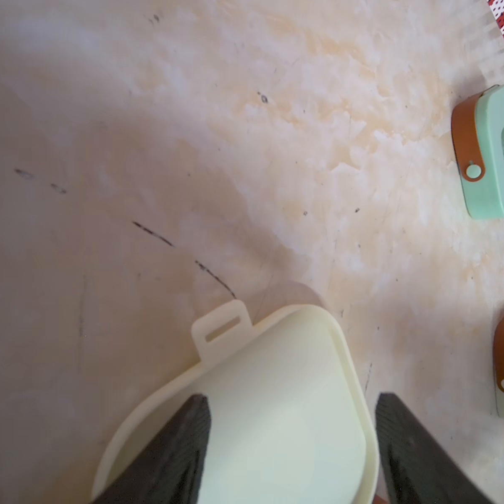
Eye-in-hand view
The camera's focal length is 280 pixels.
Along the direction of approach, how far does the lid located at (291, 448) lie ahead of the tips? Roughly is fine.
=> ~0.01 m.
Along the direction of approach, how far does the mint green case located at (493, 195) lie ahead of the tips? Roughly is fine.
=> ~0.18 m.
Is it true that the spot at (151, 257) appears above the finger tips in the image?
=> Yes.
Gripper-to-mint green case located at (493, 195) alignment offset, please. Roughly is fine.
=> Right 0.18 m, up 0.02 m.
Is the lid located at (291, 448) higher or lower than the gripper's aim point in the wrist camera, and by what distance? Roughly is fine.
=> Down 0.04 m.
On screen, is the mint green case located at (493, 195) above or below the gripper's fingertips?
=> Above.
